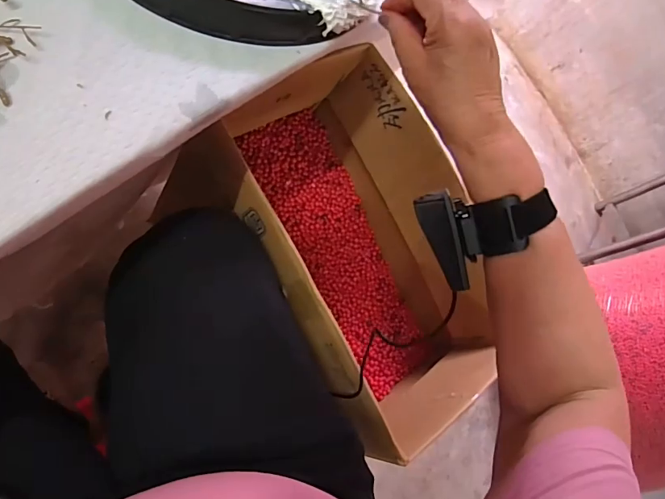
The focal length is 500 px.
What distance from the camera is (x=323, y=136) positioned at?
0.757 m

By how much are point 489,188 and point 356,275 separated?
48.4 centimetres

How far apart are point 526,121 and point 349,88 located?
130.9 centimetres

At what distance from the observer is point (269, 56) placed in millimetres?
371

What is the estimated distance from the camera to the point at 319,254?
2.445 feet

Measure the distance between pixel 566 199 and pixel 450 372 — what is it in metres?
1.334

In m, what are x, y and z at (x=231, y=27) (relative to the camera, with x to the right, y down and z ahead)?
(-0.069, -0.171, 0.348)

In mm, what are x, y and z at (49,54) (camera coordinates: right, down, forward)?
(-190, -141, 286)

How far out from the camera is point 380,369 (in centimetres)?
75.1

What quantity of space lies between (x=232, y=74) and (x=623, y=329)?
3.290ft

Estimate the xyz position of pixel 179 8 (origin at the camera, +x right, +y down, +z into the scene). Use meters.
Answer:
(-0.107, -0.186, 0.334)

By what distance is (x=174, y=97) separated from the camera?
0.320 metres

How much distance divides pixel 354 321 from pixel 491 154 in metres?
0.490

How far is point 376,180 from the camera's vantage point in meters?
0.707

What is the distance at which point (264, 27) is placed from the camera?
0.355 m

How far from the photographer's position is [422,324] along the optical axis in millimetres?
755

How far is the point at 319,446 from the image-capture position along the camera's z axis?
0.433 m

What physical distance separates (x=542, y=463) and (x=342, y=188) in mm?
571
